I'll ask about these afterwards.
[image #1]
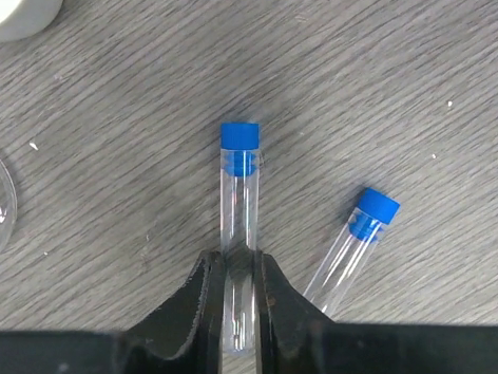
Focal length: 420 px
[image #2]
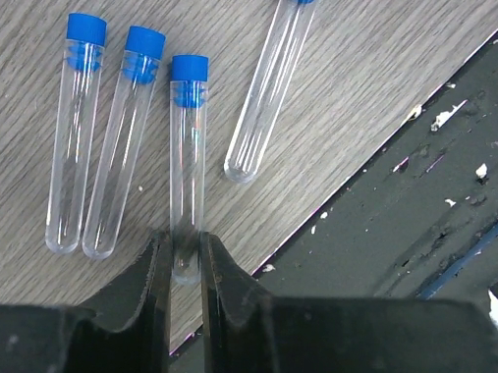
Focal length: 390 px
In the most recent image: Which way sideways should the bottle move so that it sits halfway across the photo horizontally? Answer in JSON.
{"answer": "right"}
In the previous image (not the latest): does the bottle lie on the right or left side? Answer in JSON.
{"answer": "right"}
